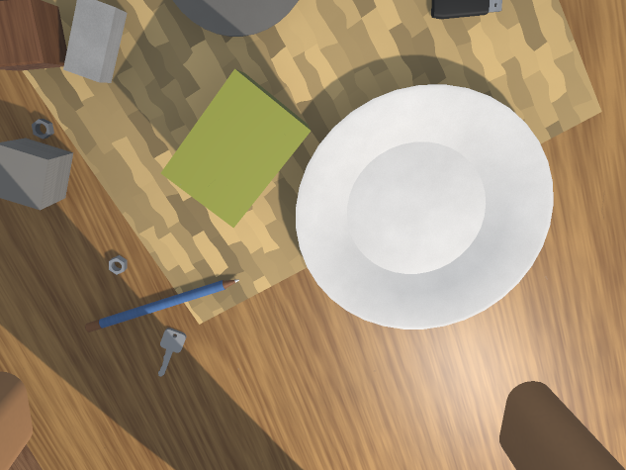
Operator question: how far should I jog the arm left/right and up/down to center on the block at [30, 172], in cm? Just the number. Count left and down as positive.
(16.8, -1.6)
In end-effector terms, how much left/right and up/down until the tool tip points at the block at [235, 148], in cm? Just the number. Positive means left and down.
(2.1, -3.6)
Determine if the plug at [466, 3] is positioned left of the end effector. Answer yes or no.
no
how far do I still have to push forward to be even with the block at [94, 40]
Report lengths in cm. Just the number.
23.6
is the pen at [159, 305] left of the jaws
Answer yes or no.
yes
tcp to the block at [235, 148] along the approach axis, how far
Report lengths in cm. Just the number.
19.2
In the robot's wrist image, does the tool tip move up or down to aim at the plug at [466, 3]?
up
